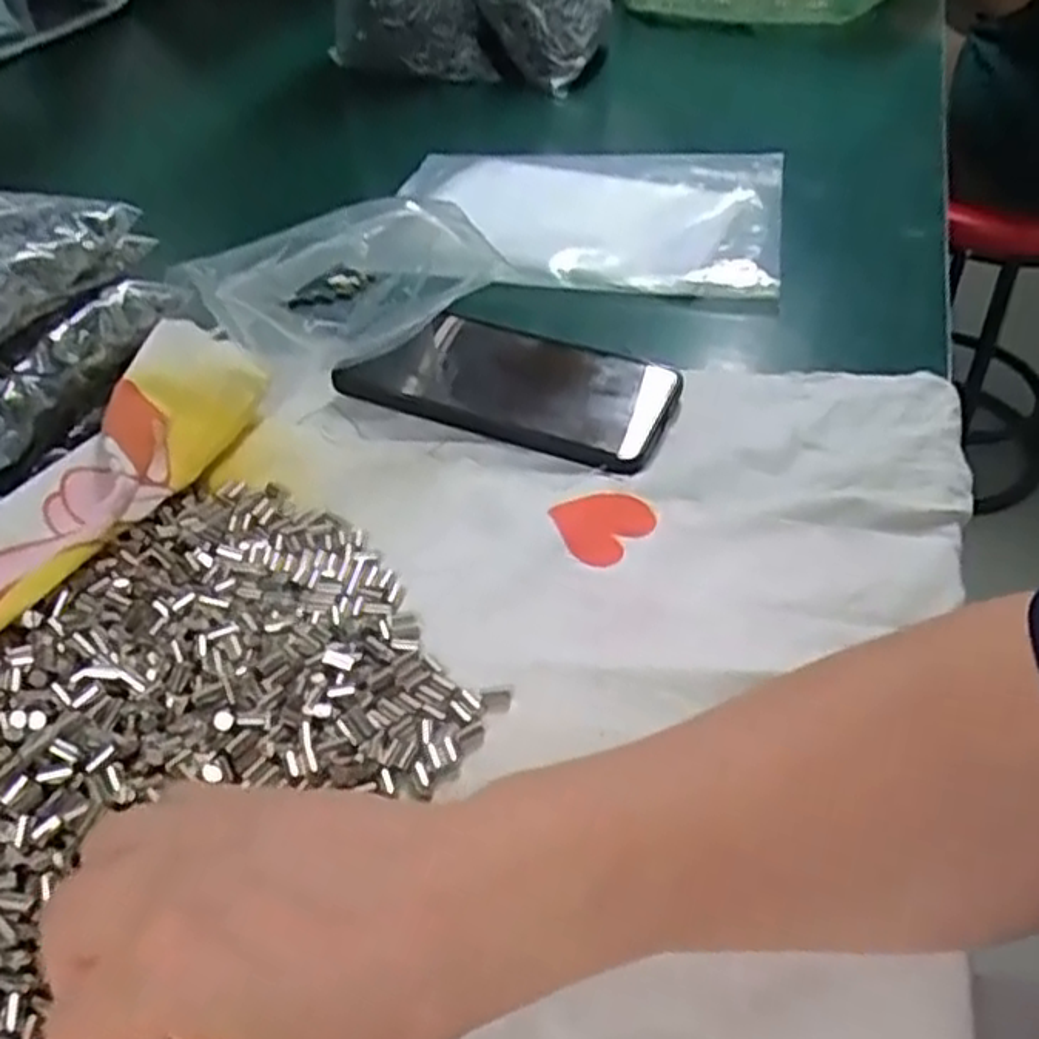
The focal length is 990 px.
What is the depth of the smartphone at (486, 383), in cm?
49.0
